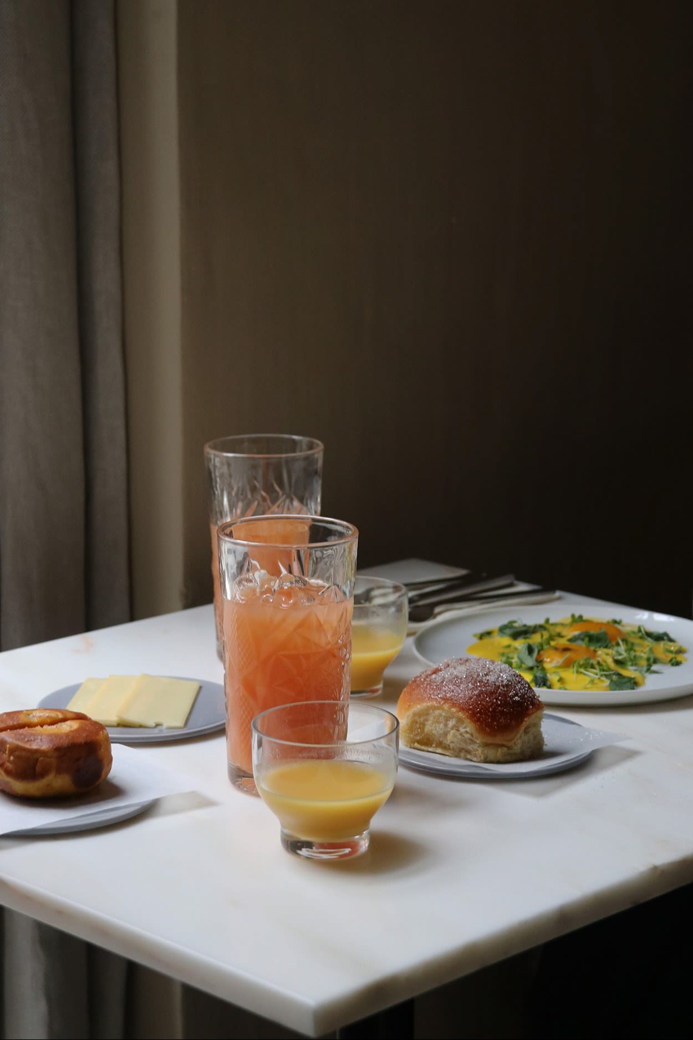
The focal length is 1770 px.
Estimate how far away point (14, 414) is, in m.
1.343
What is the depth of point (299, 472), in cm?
121.4
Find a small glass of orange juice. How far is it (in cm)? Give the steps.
Pixel: (325, 772)
Edges: (323, 857), (325, 701)
Size in the image = √((325 - 323)² + (857 - 701)²) = 156 px
Actual size ≈ 8.0 cm
Distance from the camera = focal length · actual size / size in the image = 1770 · 8.0 / 156 = 90.8 cm
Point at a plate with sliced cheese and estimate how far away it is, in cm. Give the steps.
Pixel: (144, 706)
Edges: (41, 700), (223, 710)
Size in the image = √((223 - 41)² + (710 - 700)²) = 182 px
Actual size ≈ 11.2 cm
Distance from the camera = focal length · actual size / size in the image = 1770 · 11.2 / 182 = 108.9 cm
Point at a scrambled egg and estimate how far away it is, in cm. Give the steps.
Pixel: (579, 651)
Edges: (469, 647), (684, 659)
Size in the image = √((684 - 469)² + (659 - 647)²) = 215 px
Actual size ≈ 14.5 cm
Distance from the camera = focal length · actual size / size in the image = 1770 · 14.5 / 215 = 119.4 cm
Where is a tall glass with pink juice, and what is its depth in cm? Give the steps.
Pixel: (284, 619)
Edges: (253, 791), (302, 517)
Size in the image = √((302 - 253)² + (791 - 517)²) = 278 px
Actual size ≈ 15.6 cm
Distance from the camera = focal length · actual size / size in the image = 1770 · 15.6 / 278 = 99.3 cm
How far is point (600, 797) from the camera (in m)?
0.976
